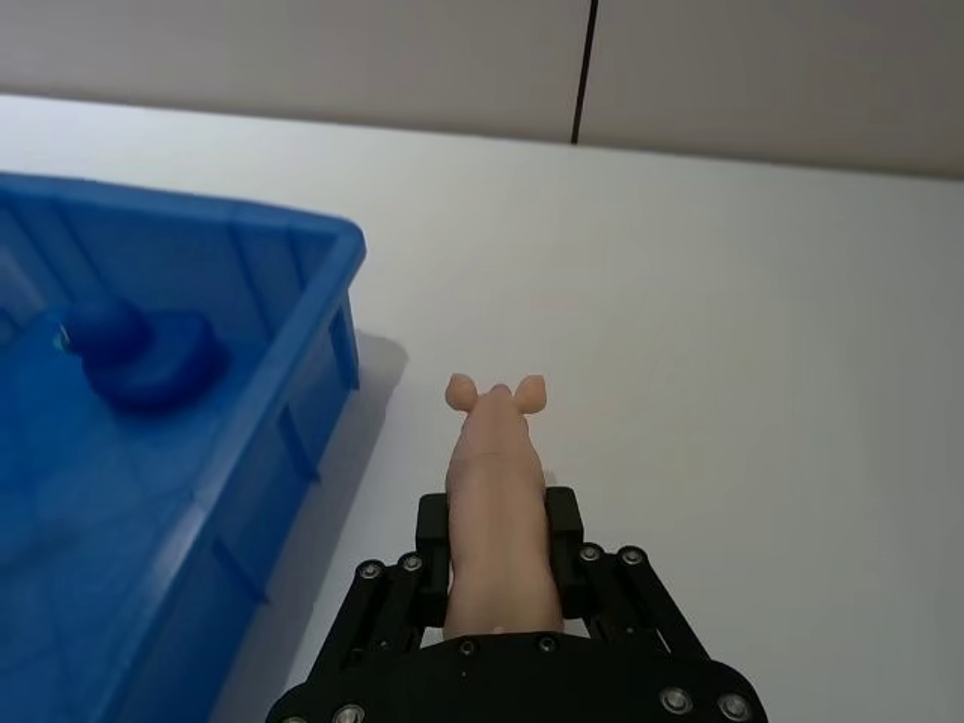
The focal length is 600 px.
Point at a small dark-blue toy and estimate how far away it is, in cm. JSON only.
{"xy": [155, 360], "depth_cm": 23.4}
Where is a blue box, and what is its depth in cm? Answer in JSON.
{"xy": [145, 523], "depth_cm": 21.4}
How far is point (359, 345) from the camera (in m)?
0.280
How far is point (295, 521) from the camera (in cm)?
21.8
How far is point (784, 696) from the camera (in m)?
0.184
